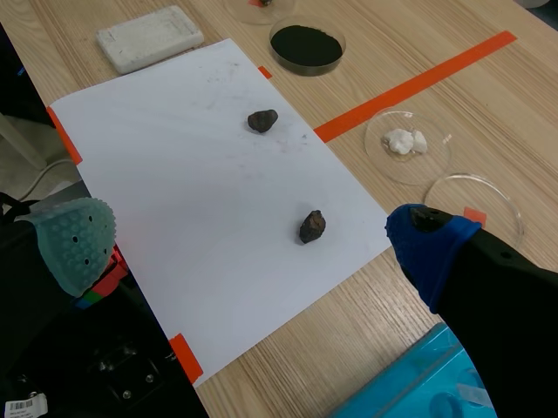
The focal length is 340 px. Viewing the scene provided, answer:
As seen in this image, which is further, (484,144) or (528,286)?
(484,144)

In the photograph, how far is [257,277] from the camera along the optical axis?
0.281 m

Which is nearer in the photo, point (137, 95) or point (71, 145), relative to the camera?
point (71, 145)

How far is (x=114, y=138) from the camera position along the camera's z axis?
328mm

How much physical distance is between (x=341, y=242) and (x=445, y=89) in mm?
228

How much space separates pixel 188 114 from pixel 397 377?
0.980 feet

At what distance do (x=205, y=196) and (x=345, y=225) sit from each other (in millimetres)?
129

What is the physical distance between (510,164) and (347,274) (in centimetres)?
21.2

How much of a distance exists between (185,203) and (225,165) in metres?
0.052

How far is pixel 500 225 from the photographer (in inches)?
12.31

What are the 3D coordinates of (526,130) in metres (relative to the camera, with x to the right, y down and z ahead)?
(0.261, -0.083, 0.364)

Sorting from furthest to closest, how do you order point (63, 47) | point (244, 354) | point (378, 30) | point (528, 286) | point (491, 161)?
point (378, 30) → point (63, 47) → point (491, 161) → point (244, 354) → point (528, 286)

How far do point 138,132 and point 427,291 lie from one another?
0.315 meters

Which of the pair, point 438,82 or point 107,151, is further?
point 438,82

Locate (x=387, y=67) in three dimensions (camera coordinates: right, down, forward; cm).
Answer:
(11.9, -16.2, 39.3)

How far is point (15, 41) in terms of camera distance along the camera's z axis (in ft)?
1.218

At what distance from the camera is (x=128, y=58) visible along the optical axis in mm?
351

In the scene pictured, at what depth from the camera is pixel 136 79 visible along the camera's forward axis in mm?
359

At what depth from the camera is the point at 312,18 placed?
0.420 m

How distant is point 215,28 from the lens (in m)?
0.402

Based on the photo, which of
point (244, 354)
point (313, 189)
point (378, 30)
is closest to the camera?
point (244, 354)

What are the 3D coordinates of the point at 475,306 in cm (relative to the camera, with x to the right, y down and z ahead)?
(4.5, 2.3, 8.0)

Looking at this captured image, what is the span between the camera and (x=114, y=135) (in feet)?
1.082
